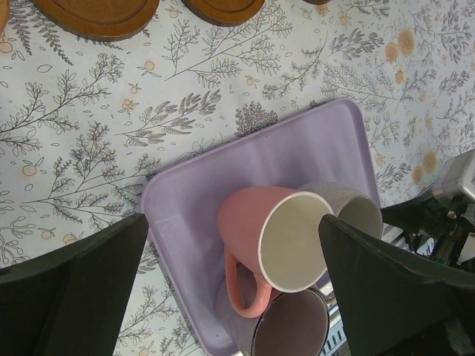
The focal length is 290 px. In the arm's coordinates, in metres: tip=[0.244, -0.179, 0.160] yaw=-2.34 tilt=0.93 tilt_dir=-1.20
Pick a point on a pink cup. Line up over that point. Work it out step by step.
Pink cup: at (274, 245)
Going straight down, the gripper lands at: (161, 193)
Gap right in the image ≈ 0.095 m
Gap up in the image ≈ -0.050 m
Image right, in the arm's axes = (cos(yaw), sin(yaw)) = (cos(-2.34), sin(-2.34)) = (-0.696, -0.718)
Image up, in the arm's axes = (-sin(yaw), cos(yaw)) = (0.718, -0.696)
Move = gap right · image right + gap up · image up = 0.095 · (-0.696, -0.718) + (-0.050) · (0.718, -0.696) = (-0.102, -0.033) m
Target = tip + move = (0.244, -0.179) + (-0.102, -0.033) = (0.142, -0.212) m
Length of the move = √((-0.102)² + (-0.033)²) = 0.107 m
Lined up before the move (within 0.02 m)? 0.107 ≥ 0.02, so no
